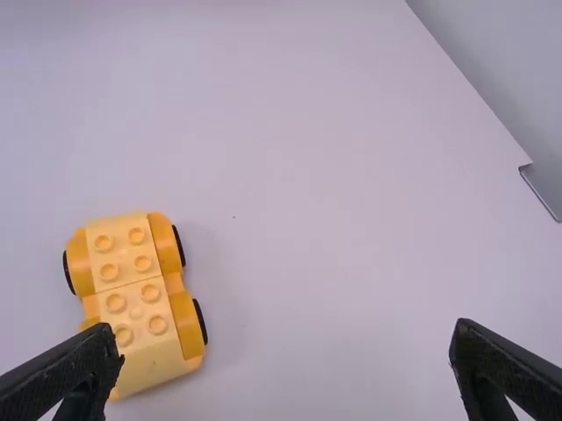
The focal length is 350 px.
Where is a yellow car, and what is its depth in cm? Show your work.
Location: (136, 303)
Endpoints: (110, 218), (160, 384)
Size in pixels = sqrt((160 - 110)^2 + (384 - 218)^2) = 173 px
Physical size: about 9.0 cm
Distance = focal length * physical size / size in pixels = 350 * 9.0 / 173 = 18.2 cm
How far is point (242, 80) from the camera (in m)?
0.314
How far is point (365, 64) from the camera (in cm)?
36.9
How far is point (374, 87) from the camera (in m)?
0.354
